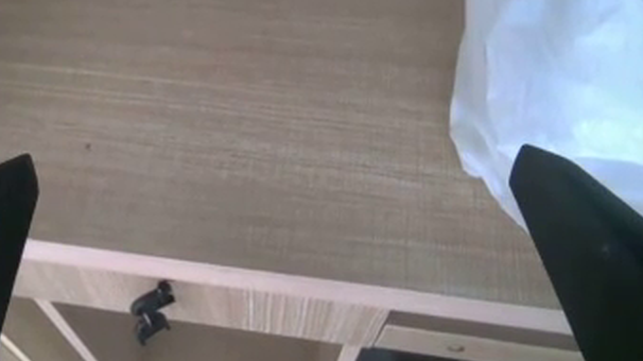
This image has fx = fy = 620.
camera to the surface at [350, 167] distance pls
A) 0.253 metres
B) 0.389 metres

B)

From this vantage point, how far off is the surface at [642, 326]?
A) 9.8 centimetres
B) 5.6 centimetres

A)

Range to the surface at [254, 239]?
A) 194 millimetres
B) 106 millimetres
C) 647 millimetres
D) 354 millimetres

D)

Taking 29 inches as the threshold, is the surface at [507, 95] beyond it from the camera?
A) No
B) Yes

A)

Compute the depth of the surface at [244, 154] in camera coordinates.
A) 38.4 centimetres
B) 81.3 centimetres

A)

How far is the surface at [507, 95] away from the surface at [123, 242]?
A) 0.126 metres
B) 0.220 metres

B)

